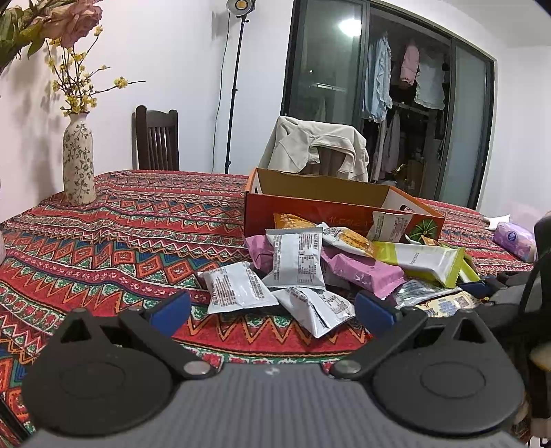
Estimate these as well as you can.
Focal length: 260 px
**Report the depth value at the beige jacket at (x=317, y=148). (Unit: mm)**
Close to 1300 millimeters.

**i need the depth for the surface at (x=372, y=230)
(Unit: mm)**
Looks like 348 millimeters.

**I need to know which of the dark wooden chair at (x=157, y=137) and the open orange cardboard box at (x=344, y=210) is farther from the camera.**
Farther: the dark wooden chair

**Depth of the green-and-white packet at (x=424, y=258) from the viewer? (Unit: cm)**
About 25.6 centimeters from the camera.

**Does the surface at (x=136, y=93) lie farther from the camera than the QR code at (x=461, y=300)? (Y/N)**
Y.

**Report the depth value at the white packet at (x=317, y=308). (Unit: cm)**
Roughly 21.5 centimeters from the viewpoint.

